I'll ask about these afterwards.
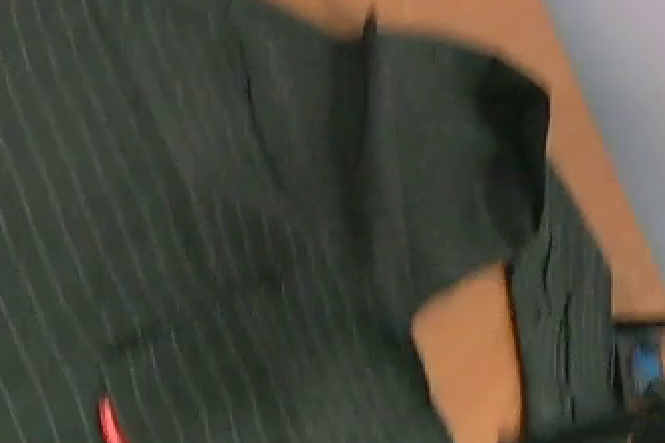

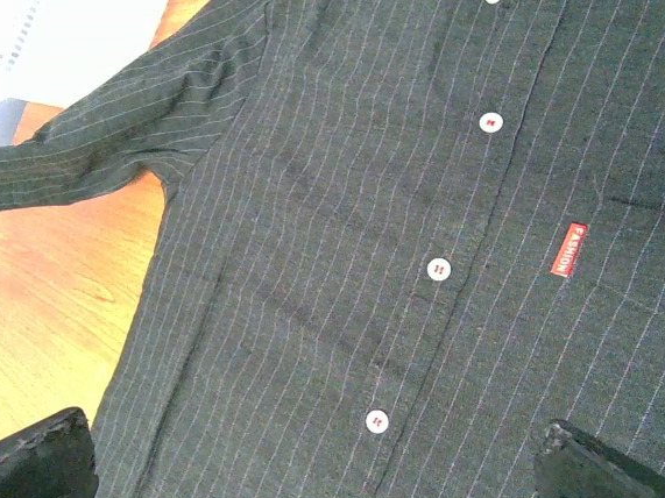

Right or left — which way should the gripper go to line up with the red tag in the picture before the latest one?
left
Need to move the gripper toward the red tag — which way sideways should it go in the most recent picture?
right
